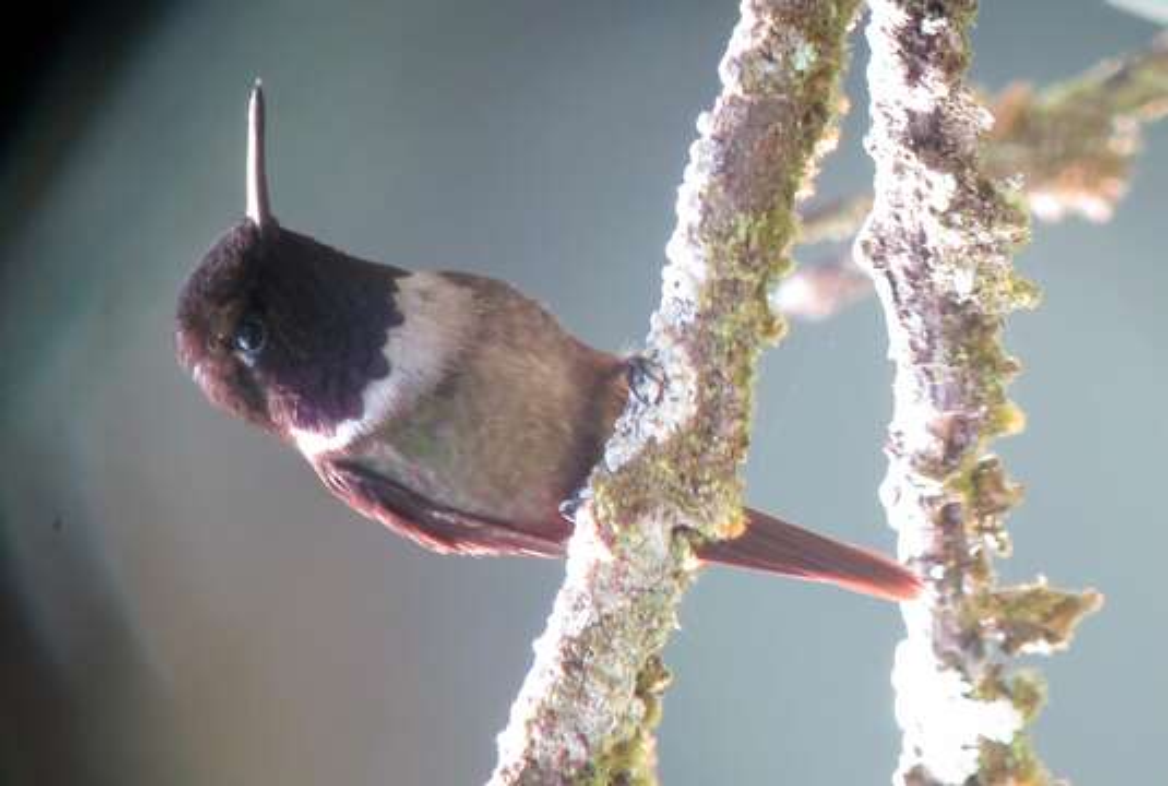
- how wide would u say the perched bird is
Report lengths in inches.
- 0.9 inches
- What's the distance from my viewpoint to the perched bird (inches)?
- 5.9 inches
